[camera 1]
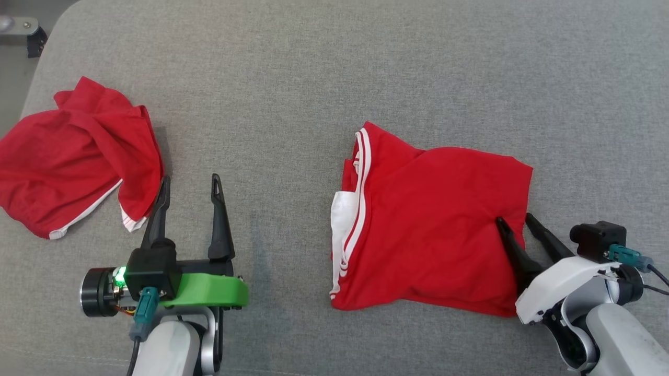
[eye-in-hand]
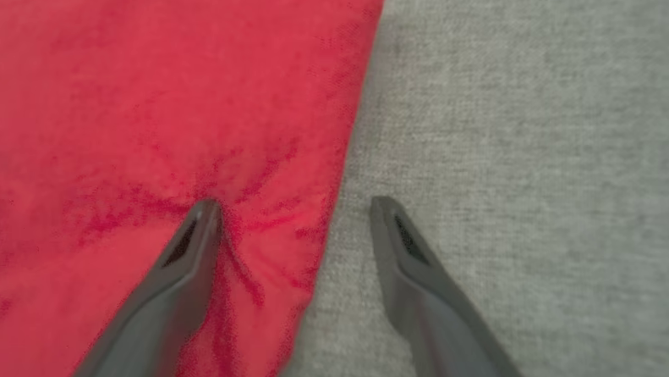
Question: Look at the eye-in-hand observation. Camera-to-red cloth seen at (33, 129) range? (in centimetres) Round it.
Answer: roughly 10 cm

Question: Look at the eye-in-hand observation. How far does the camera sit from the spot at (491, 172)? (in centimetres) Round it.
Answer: roughly 9 cm

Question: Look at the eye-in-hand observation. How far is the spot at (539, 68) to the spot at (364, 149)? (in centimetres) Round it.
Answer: roughly 4 cm

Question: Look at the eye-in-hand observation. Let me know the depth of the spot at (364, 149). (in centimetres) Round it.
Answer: roughly 10 cm

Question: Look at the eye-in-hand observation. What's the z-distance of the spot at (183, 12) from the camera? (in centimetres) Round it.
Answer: roughly 10 cm

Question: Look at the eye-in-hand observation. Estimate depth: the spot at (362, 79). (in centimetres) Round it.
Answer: roughly 10 cm

